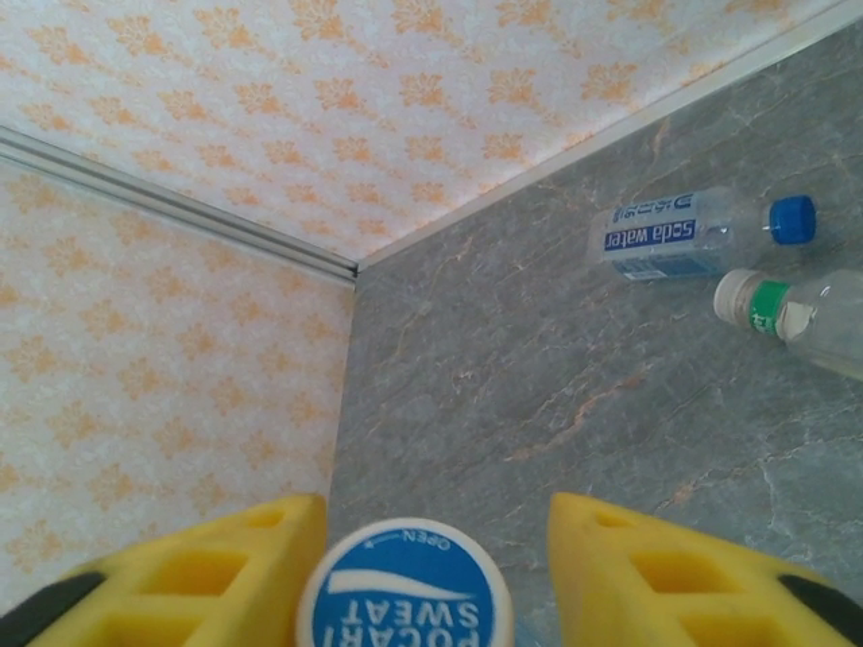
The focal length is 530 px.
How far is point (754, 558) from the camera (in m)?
0.069
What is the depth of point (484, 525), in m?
0.539
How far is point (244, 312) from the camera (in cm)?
84.0
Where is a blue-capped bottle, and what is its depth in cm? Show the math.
Pixel: (708, 232)
Endpoints: (697, 192), (705, 275)
Size in pixels = √((705 - 697)² + (275 - 192)²) = 83 px
Real size ≈ 6.4 cm
Depth = focal length · real size / size in pixels = 530 · 6.4 / 83 = 40.9 cm
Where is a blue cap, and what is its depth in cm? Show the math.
Pixel: (792, 214)
Endpoints: (793, 197), (793, 244)
Size in pixels = 244 - 197 = 47 px
Real size ≈ 3.2 cm
Depth = focal length · real size / size in pixels = 530 · 3.2 / 47 = 36.1 cm
